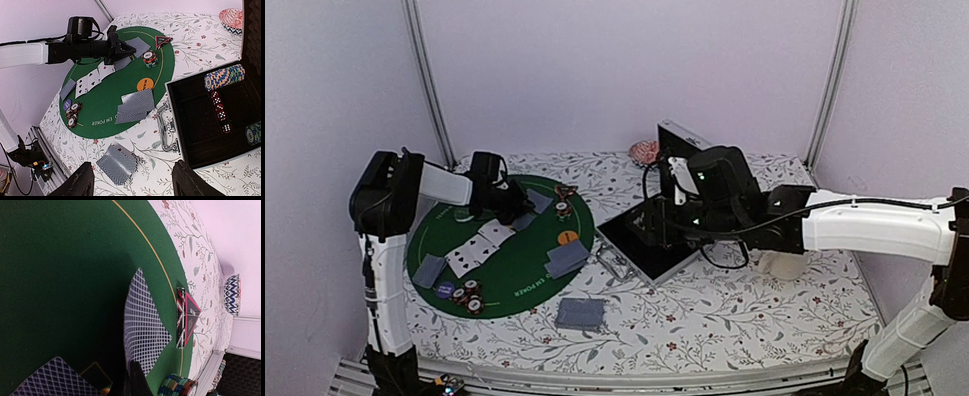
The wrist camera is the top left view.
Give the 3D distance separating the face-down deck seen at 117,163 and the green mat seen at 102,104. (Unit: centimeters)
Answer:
18.8
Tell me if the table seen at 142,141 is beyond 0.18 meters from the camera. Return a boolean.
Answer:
true
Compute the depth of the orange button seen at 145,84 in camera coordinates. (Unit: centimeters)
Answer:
37.9
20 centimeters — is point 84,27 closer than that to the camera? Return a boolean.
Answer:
false
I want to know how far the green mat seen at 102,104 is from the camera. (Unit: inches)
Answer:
16.5
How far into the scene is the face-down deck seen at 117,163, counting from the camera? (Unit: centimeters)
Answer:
29.8
